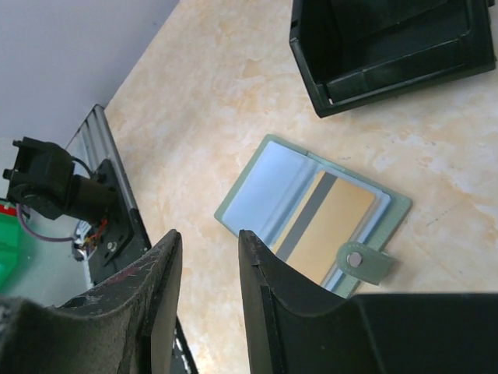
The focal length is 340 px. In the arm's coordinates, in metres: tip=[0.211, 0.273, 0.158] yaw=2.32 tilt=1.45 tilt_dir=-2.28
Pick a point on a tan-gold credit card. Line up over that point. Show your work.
Tan-gold credit card: pixel (333, 208)
Where the gripper would land: (343, 295)
Error right in the image ≈ 0.009 m, ignoring height (the point only appears left of the landing spot because of the viewpoint)
Error up in the image ≈ 0.064 m
Image right, in the arm's axes = (cos(yaw), sin(yaw)) = (cos(2.32), sin(2.32)) = (-0.681, 0.732)
Image up, in the arm's axes = (-sin(yaw), cos(yaw)) = (-0.732, -0.681)
Move = error right * image right + error up * image up = 0.009 * (-0.681, 0.732) + 0.064 * (-0.732, -0.681) = (-0.053, -0.037) m
New position = tip + move = (0.211, 0.273) + (-0.053, -0.037) = (0.158, 0.236) m
Distance to move = sqrt((-0.053)^2 + (-0.037)^2) = 0.065 m
Already lined up (within 0.02 m)? 0.065 >= 0.02, so no
